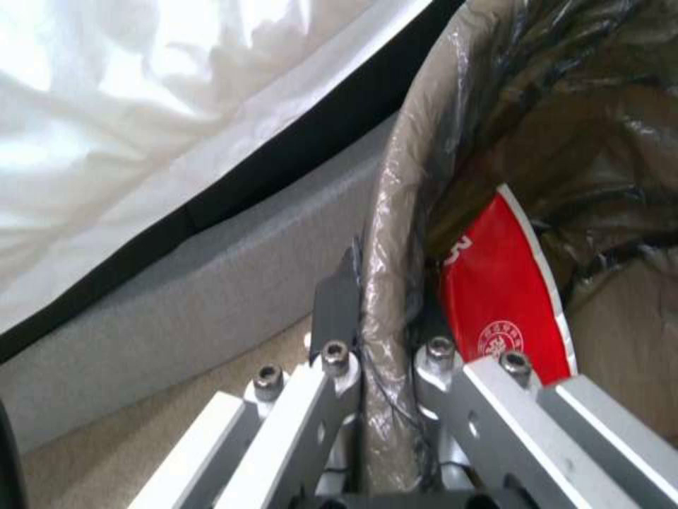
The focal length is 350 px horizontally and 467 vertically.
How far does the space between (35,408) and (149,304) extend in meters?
0.209

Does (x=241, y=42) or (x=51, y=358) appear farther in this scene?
(x=51, y=358)

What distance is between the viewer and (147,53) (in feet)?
0.877

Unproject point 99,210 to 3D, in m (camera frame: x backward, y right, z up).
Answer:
(-0.314, -0.218, 0.031)

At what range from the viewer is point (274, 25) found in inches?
11.97

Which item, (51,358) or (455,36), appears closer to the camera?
(455,36)

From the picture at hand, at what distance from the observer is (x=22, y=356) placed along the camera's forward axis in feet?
1.412

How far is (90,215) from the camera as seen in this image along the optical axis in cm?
31.2

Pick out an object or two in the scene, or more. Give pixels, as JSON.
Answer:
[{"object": "carton", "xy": [506, 305]}]

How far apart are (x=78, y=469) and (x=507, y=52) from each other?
2.099 ft

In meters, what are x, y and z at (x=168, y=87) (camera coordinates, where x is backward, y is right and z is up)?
(-0.287, -0.140, 0.105)

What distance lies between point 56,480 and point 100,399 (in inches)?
3.87

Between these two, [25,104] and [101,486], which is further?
[101,486]

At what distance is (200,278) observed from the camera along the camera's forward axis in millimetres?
460

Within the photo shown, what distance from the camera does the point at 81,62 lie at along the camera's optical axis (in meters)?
0.248

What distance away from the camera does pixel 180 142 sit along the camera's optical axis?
319 mm

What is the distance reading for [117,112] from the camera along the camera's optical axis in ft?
0.904

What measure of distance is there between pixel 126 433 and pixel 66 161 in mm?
368
